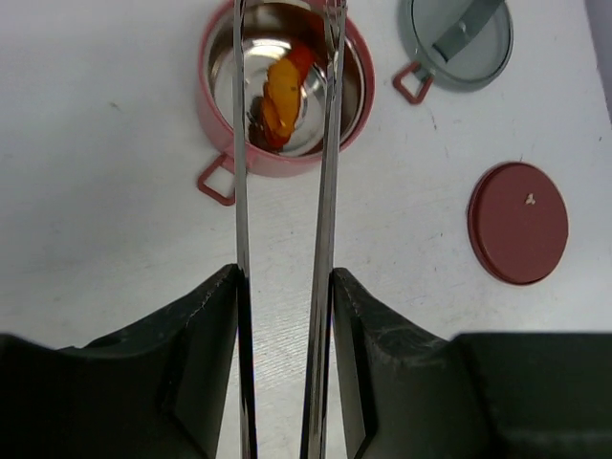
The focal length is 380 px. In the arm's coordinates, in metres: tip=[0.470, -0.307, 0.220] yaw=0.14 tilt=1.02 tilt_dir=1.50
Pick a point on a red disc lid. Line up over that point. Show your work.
Red disc lid: at (517, 214)
Going straight down, the gripper lands at: (223, 272)
Error right in the picture ≈ 0.325 m
Error up in the picture ≈ 0.064 m
Picture right, in the arm's axes = (cos(yaw), sin(yaw)) = (cos(0.14), sin(0.14)) = (0.990, 0.140)
Picture up, in the arm's axes = (-sin(yaw), cos(yaw)) = (-0.140, 0.990)
Move = error right × picture right + error up × picture up = 0.325 × (0.990, 0.140) + 0.064 × (-0.140, 0.990) = (0.313, 0.109) m
Goal = tip + move = (0.470, -0.307) + (0.313, 0.109) = (0.783, -0.198) m
Distance to move = √(0.313² + 0.109²) = 0.331 m
Lined up to begin with (within 0.02 m)? 0.331 ≥ 0.02, so no
